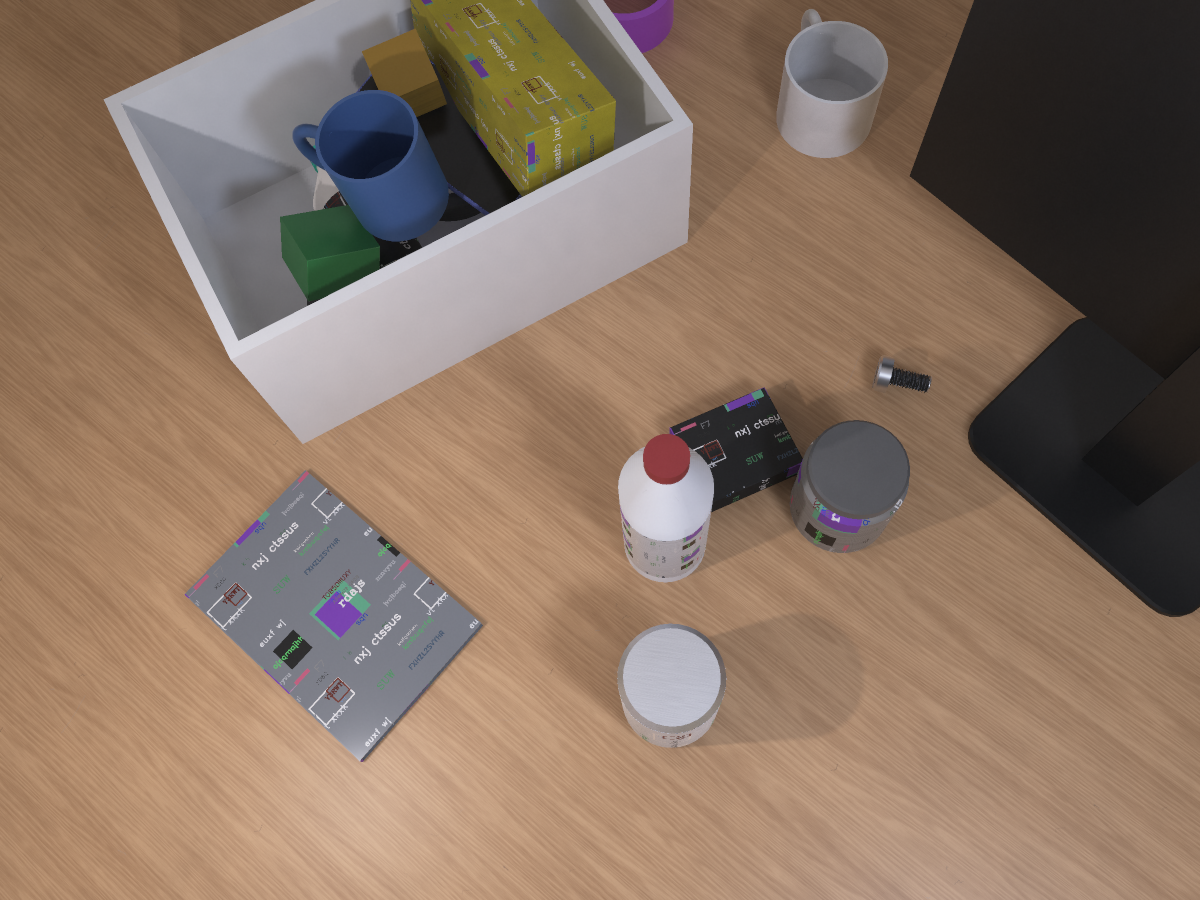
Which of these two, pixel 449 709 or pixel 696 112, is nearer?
pixel 449 709

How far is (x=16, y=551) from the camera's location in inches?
36.29

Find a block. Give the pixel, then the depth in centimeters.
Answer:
[327, 250], 86.1 centimeters

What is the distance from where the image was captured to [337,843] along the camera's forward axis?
0.829 m

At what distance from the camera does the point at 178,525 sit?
92.3 cm

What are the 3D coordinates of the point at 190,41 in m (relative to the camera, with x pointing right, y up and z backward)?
(-0.405, 0.404, -1.098)

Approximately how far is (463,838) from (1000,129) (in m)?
0.630

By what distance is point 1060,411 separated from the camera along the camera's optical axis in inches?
35.76

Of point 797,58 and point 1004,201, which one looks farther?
point 797,58

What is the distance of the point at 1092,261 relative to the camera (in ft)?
2.498

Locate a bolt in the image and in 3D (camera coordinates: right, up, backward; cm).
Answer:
[898,377], at (24.6, 6.0, -91.5)

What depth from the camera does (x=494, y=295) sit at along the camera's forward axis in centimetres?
89.6

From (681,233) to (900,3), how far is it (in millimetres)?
341

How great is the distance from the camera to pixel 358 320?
0.825 m

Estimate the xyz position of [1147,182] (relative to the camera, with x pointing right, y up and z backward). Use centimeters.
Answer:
(33.3, 16.3, -67.4)

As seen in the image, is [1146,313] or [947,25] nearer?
[1146,313]

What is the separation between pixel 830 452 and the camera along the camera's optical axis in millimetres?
809

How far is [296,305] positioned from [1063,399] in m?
0.661

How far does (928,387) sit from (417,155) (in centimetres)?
44.6
